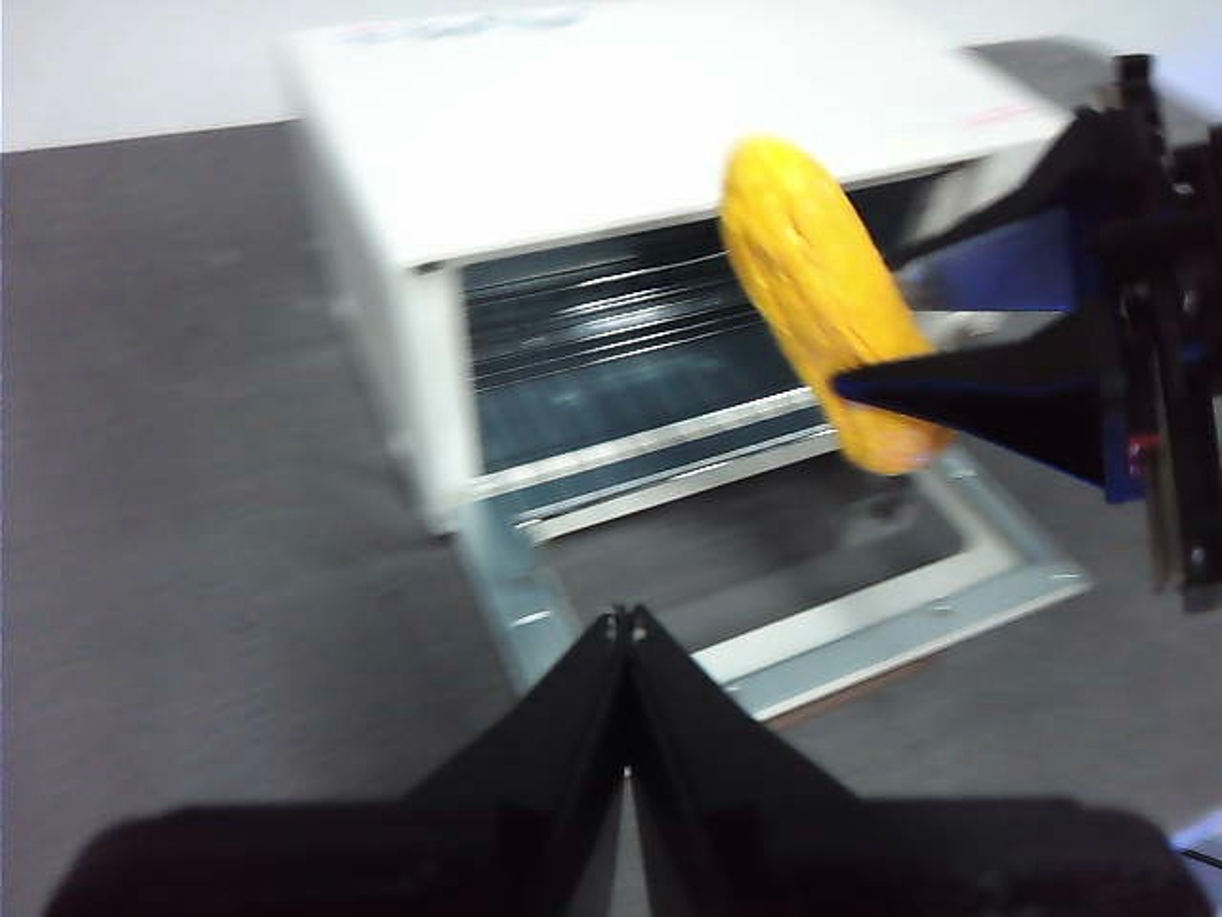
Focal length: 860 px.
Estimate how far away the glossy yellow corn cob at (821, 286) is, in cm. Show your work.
True size ≈ 12.6 cm
Endpoints: (738, 147), (927, 462)
Size in pixels = √((927 - 738)² + (462 - 147)²) = 367 px
Distance = focal length · true size / size in pixels = 860 · 12.6 / 367 = 29.5 cm
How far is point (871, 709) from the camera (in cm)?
43.3
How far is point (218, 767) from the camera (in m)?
0.396
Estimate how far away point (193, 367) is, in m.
0.567
